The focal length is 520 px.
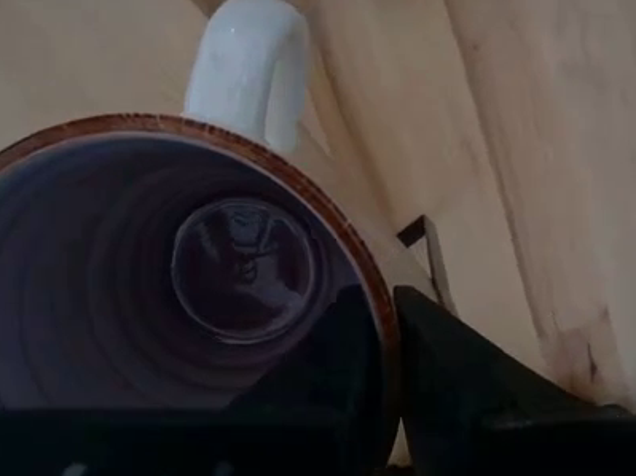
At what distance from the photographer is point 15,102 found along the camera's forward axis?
185mm

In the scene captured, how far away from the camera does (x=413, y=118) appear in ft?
1.009

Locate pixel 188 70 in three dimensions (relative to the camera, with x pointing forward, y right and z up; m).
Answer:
(0.174, -0.043, 0.057)

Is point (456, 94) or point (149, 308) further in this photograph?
point (456, 94)

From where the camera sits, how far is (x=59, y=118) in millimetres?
185

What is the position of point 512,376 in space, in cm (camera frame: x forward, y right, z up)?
(6.7, 2.6, -1.8)

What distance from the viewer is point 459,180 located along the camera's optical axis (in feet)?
1.021

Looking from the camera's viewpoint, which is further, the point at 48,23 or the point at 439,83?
the point at 439,83

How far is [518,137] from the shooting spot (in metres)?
0.301

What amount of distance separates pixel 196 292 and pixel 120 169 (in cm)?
5.4

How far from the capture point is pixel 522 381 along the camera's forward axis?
66mm

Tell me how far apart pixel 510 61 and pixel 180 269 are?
23.5 cm

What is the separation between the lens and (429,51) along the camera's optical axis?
29.8 centimetres

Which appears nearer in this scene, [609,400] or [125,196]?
[125,196]

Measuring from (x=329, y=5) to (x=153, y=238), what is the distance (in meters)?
0.215

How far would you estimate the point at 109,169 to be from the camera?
0.359 ft

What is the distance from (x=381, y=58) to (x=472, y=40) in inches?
2.11

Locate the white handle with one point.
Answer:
(251,69)
